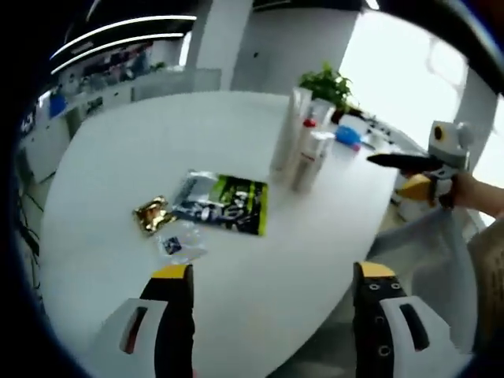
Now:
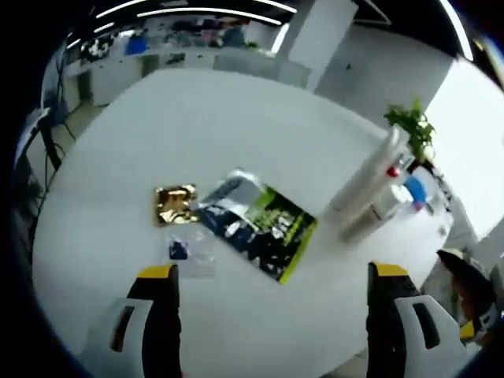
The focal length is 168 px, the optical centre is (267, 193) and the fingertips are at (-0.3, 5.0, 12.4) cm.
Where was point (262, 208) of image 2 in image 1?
[221, 190]
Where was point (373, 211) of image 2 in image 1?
[306, 157]
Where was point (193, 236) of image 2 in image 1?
[178, 231]
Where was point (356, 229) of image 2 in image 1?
[299, 177]
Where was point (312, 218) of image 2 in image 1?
[261, 183]
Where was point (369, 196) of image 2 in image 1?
[298, 149]
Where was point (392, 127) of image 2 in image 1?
[294, 90]
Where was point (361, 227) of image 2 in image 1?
[302, 172]
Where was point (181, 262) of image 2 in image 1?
[178, 253]
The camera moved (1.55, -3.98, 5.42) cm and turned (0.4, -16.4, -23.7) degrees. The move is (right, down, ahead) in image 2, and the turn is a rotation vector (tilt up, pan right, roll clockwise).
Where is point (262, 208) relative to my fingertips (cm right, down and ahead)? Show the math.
In image 1: (221, 190)
Lens distortion: small
Corrected for the turn = (221, 190) rotated by (-0.4, 16.4, 23.7) degrees = (274, 183)
Disparity in y = 183 - 208 = -25 px
Pixels from centre = 183 - 193 = -10 px
Depth = (focal length * move down - pixels from centre * move ahead) / disparity = (168 * (-3.98) - (-10) * 5.42) / (-25) = (-668.64 - (-54.2)) / (-25) = -614.44 / (-25) = 24.6 cm
Right of the camera = (x - centre x) * depth / focal length = (262 - 267) * 24.6 / 168 = -0.7 cm
Down from the camera = (y - centre y) * depth / focal length = (208 - 193) * 24.6 / 168 = 2.2 cm
From the fingertips = (right, down, depth) - fingertips = (-0.7, 2.2, 24.6) - (-0.3, 5.0, 12.4) = (-0.4, -2.8, 12.2) cm
If I closed now, would that point be between the fingertips? no
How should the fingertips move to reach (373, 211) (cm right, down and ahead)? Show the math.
In image 1: (306, 157)
Lens distortion: too large to triangulate
Depth: about 19.6 cm
Right of the camera: about 14.5 cm
Down from the camera: about 2.4 cm
From the fingertips = (right, down, depth) - fingertips = (14.5, 2.4, 19.6) - (-0.3, 5.0, 12.4) = (14.8, -2.6, 7.2) cm
If I closed now, would that point be between the fingertips? no
